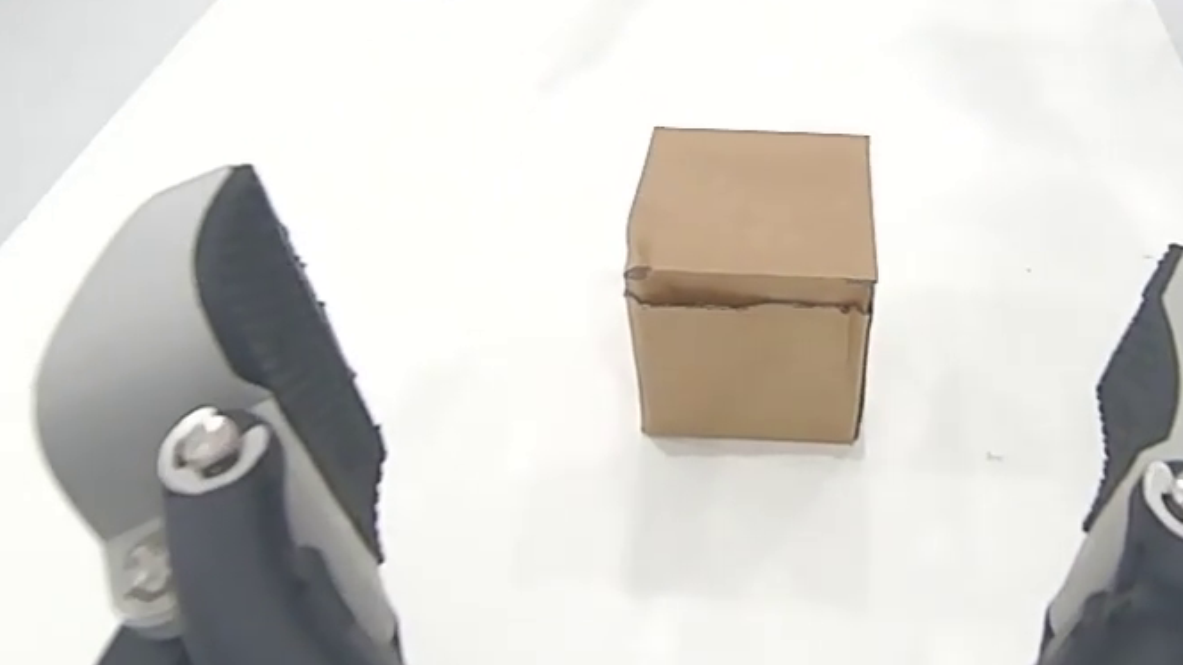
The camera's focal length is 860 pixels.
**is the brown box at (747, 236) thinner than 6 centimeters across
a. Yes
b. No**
b.

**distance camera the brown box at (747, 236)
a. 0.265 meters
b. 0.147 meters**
a.

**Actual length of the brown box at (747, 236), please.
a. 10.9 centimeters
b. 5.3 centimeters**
a.

